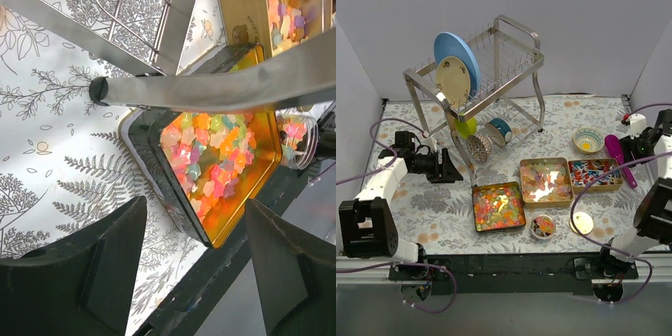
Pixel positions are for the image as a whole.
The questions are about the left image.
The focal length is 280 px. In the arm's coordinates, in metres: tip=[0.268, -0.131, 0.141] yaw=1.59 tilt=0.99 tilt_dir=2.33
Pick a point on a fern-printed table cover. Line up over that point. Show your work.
Fern-printed table cover: pixel (42, 182)
Going straight down, the gripper lands at: (84, 164)
Gap right in the picture ~ -0.034 m
Gap up in the picture ~ -0.008 m
Picture right, in the arm's axes = (cos(yaw), sin(yaw)) = (cos(1.59), sin(1.59)) = (-0.019, 1.000)
Picture up, in the arm's axes = (-sin(yaw), cos(yaw)) = (-1.000, -0.019)
Move = gap right * picture right + gap up * picture up = -0.034 * (-0.019, 1.000) + (-0.008) * (-1.000, -0.019) = (0.009, -0.034) m
Target = tip + move = (0.268, -0.131) + (0.009, -0.034) = (0.277, -0.165) m
Distance to move = sqrt(0.009**2 + (-0.034)**2) = 0.035 m
Already lined up (within 0.02 m)? 0.035 >= 0.02, so no
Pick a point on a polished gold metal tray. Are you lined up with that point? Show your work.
Polished gold metal tray: pixel (265, 150)
Going straight down, the gripper lands at: (84, 164)
Gap right in the picture ~ 0.251 m
Gap up in the picture ~ -0.023 m (as if seen from straight overhead; perspective puts the point's pixel above the landing spot)
Picture right, in the arm's axes = (cos(yaw), sin(yaw)) = (cos(1.59), sin(1.59)) = (-0.019, 1.000)
Picture up, in the arm's axes = (-sin(yaw), cos(yaw)) = (-1.000, -0.019)
Move = gap right * picture right + gap up * picture up = 0.251 * (-0.019, 1.000) + (-0.023) * (-1.000, -0.019) = (0.018, 0.251) m
Target = tip + move = (0.268, -0.131) + (0.018, 0.251) = (0.286, 0.120) m
Distance to move = sqrt(0.018**2 + 0.251**2) = 0.252 m
Lined up (within 0.02 m)? 0.252 >= 0.02, so no
